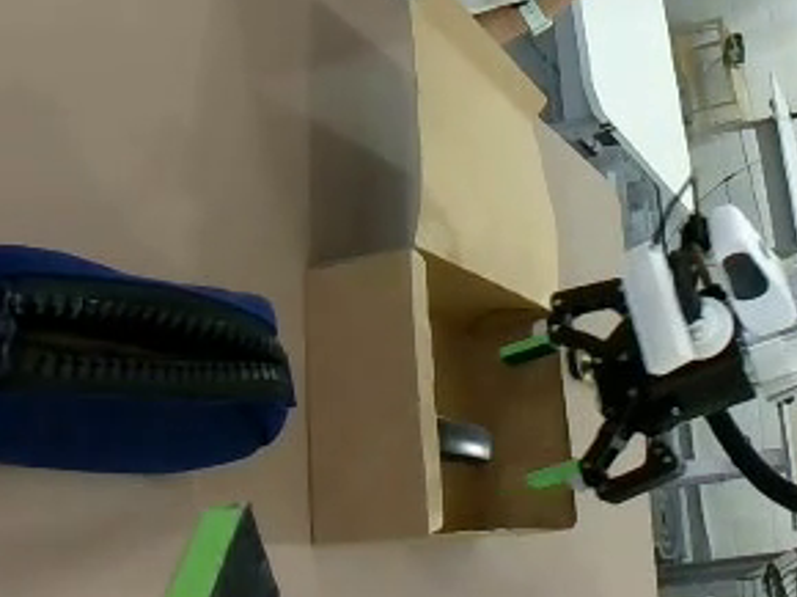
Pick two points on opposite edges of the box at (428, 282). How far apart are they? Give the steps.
Real size ≈ 39.5 cm
Edge pixels: (412, 5), (444, 532)
Size in pixels = sqrt((444 - 412)^2 + (532 - 5)^2) = 528 px
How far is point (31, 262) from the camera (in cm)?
36.1
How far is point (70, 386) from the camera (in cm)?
34.1
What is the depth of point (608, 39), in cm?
149.8
